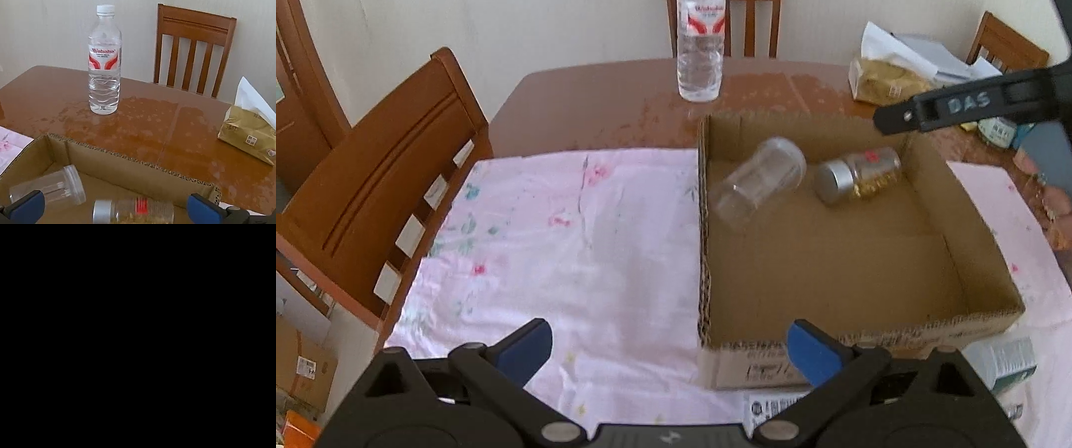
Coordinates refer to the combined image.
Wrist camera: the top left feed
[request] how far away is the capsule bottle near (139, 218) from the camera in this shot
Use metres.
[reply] Approx. 0.226 meters.
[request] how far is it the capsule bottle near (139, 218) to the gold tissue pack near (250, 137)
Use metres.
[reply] Approx. 0.263 meters.
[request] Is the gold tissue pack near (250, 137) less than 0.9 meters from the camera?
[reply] Yep.
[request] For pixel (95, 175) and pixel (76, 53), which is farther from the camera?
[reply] Pixel (76, 53).
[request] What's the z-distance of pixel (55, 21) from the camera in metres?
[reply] Approx. 1.240 meters.
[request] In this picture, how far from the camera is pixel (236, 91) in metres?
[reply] Approx. 1.142 meters.
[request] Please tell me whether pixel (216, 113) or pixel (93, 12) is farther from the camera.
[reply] Pixel (93, 12).
